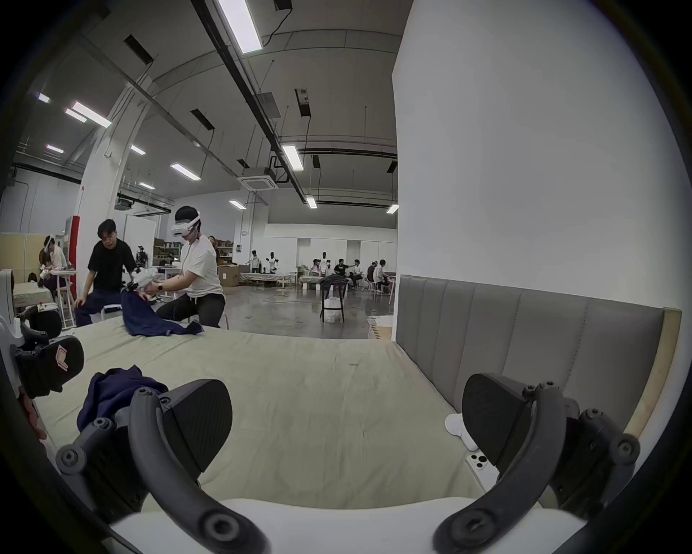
Q: distance camera the spot at x=203, y=276
(in m) Return JSON.
A: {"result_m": 1.27}
Q: Which is the closer of the two, the spot at x=238, y=141 or the spot at x=487, y=343? Return JSON.
A: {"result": "spot at x=487, y=343"}
Q: what's the real distance the spot at x=205, y=351 to the spot at x=238, y=141
(in m) Return JSON.
A: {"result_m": 7.60}
Q: Is the spot at x=205, y=351 further back in the scene than the spot at x=328, y=250? Return JSON.
A: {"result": false}
Q: The spot at x=332, y=298 — depth (m)? Return JSON.
A: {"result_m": 3.31}
